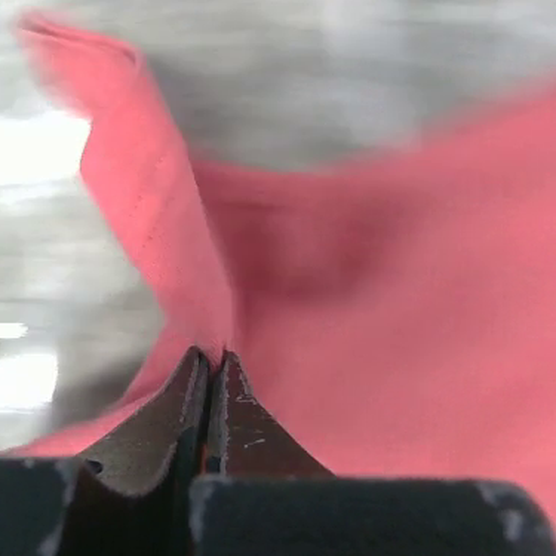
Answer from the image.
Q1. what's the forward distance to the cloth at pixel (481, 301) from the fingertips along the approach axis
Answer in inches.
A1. approximately 1.9 in

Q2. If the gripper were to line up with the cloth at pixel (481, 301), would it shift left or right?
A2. right

